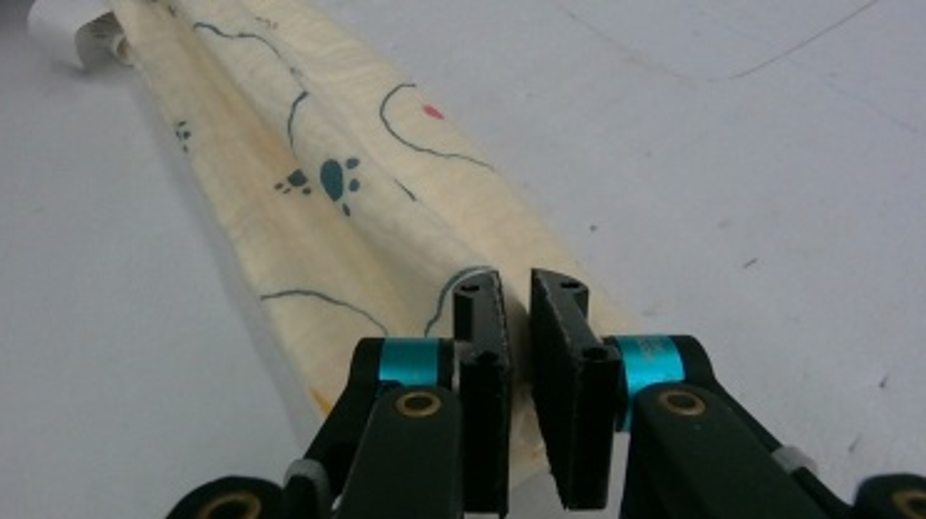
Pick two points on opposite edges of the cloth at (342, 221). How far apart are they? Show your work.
Physical size ≈ 8.1 cm
Opposite edges: (258, 294), (452, 128)
Apparent size = √((452 - 258)² + (294 - 128)²) = 255 px
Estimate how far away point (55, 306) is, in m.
0.174
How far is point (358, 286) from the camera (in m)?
0.150
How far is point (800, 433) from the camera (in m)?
0.125
